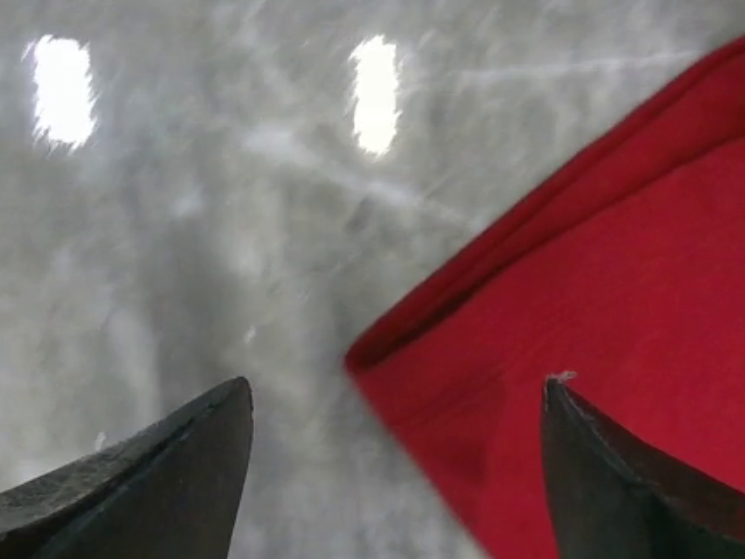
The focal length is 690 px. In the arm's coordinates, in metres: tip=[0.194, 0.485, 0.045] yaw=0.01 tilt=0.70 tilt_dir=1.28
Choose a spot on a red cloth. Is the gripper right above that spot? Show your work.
Red cloth: pixel (737, 268)
Going straight down, the gripper lands at: (371, 362)
Error right in the image ≈ 0.104 m
Error up in the image ≈ 0.022 m
Image right, in the arm's axes = (cos(yaw), sin(yaw)) = (cos(0.01), sin(0.01)) = (1.000, 0.010)
Image up, in the arm's axes = (-sin(yaw), cos(yaw)) = (-0.010, 1.000)
Move = error right * image right + error up * image up = 0.104 * (1.000, 0.010) + 0.022 * (-0.010, 1.000) = (0.104, 0.023) m
New position = tip + move = (0.194, 0.485) + (0.104, 0.023) = (0.298, 0.508) m
Distance to move = sqrt(0.104^2 + 0.023^2) = 0.107 m
Lined up (within 0.02 m)? 0.107 >= 0.02, so no
